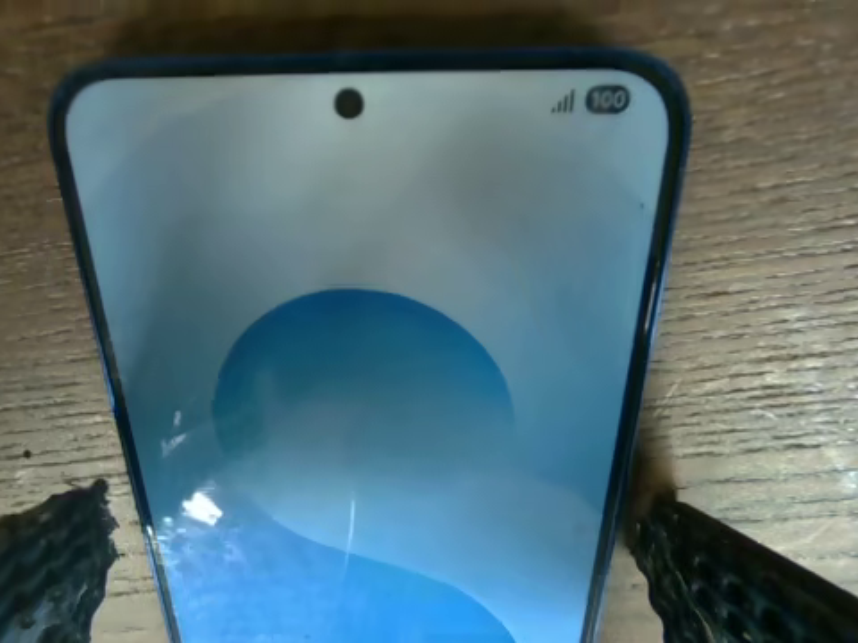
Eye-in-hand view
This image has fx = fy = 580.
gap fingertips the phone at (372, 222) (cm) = 5.1
